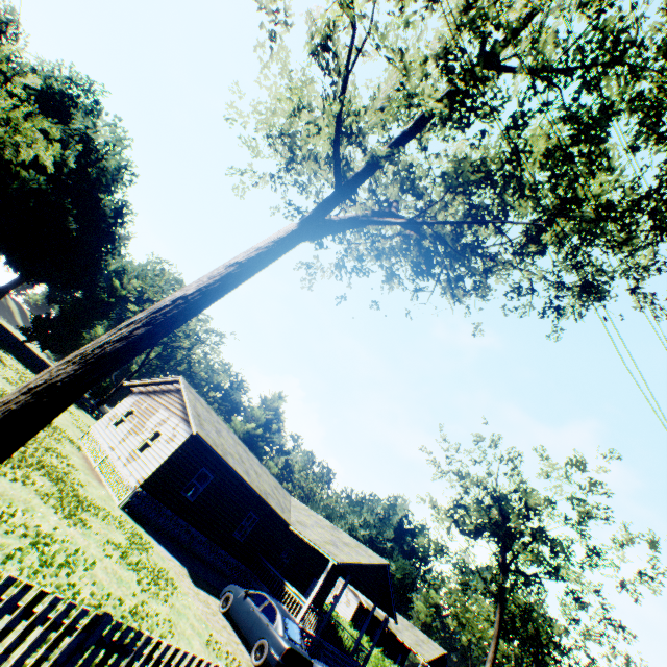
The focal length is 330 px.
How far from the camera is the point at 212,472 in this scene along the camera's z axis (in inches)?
744

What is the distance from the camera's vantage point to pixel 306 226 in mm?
8039

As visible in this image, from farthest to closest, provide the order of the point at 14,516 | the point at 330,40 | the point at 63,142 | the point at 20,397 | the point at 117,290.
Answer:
the point at 117,290 > the point at 63,142 > the point at 14,516 > the point at 330,40 > the point at 20,397

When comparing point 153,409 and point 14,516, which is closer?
point 14,516

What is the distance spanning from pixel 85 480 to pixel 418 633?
48794mm

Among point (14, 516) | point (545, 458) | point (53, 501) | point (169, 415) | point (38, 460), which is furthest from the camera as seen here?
point (545, 458)

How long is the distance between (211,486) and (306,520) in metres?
9.02

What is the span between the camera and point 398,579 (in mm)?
55406

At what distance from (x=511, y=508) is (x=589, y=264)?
25201 mm

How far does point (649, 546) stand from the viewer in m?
24.4

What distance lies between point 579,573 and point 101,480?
30.3 metres

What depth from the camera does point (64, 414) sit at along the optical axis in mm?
27625

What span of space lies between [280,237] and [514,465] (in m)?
31.5

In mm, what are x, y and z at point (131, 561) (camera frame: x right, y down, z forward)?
(-6562, 7410, 10852)

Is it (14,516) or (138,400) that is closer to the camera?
(14,516)

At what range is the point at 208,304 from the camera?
21.4 feet

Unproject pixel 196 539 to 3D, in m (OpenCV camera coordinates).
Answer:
(-7.64, 11.48, 18.59)

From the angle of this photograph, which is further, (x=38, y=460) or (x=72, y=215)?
(x=72, y=215)

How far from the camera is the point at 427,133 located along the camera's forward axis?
38.3 ft

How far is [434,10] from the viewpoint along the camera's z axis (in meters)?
8.90

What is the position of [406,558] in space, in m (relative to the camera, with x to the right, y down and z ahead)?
(13.78, 42.11, 62.53)

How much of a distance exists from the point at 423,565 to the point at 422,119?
74.2 m

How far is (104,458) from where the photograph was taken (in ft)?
63.6
